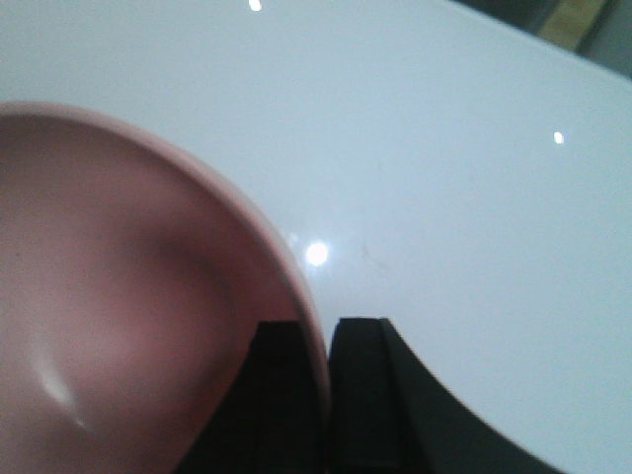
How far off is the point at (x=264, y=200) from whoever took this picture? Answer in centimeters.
41.3 centimeters
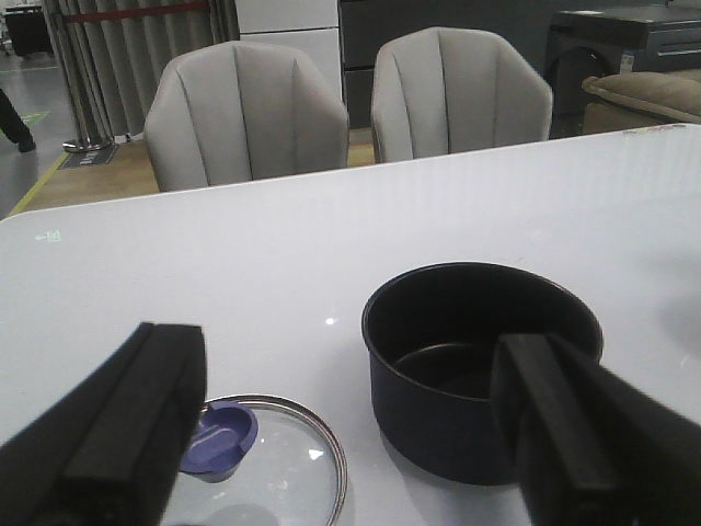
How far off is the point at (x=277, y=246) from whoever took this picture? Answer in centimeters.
71.4 centimeters
